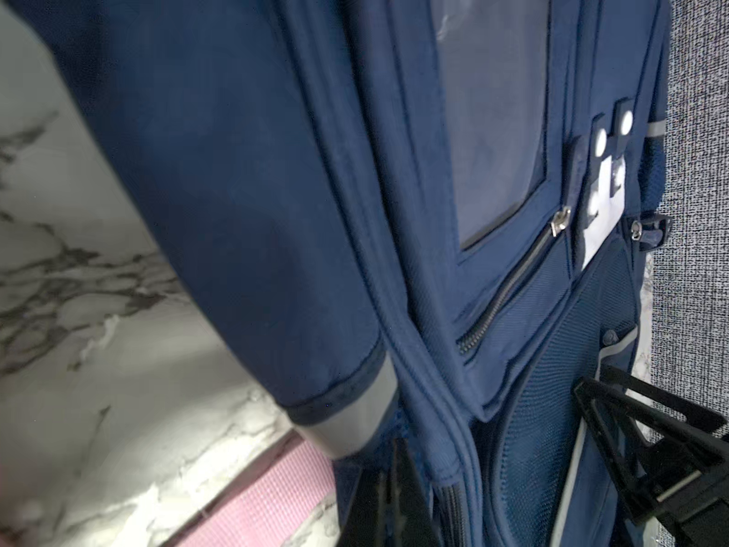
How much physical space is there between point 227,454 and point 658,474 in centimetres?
21.6

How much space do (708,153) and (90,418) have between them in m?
0.68

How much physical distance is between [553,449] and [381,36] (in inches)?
8.70

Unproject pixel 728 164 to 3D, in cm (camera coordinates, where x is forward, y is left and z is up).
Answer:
(39.7, -49.8, 14.0)

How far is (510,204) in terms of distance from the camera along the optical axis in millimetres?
119

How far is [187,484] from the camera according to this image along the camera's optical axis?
10.0cm

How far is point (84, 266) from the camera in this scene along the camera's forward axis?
0.269ft

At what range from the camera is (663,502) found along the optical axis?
15.0 cm

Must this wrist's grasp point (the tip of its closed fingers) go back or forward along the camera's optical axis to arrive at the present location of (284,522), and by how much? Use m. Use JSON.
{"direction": "forward", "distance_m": 0.024}

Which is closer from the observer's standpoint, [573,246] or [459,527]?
[459,527]

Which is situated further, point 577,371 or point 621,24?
point 577,371

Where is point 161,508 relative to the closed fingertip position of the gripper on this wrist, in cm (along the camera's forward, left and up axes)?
(0.1, 6.6, -1.7)

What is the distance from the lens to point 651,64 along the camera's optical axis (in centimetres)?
18.8

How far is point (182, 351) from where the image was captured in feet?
0.32

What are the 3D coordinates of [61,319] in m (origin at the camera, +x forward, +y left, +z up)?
(0.081, 0.077, -0.011)

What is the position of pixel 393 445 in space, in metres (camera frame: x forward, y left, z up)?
(0.086, -0.008, -0.045)

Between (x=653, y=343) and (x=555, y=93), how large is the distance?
1.893 ft

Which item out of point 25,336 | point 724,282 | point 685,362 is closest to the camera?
point 25,336

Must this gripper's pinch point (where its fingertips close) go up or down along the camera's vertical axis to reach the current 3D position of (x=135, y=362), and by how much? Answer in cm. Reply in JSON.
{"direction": "up", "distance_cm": 2.7}

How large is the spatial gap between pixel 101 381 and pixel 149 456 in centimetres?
2.6

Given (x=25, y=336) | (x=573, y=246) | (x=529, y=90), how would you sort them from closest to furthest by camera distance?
(x=25, y=336), (x=529, y=90), (x=573, y=246)

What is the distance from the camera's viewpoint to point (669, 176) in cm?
44.6

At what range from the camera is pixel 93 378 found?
0.09 m

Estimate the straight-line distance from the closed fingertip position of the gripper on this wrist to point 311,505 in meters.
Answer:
0.06

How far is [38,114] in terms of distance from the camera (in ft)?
0.24

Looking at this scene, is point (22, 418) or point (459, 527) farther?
point (459, 527)

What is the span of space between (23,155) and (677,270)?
0.68 meters
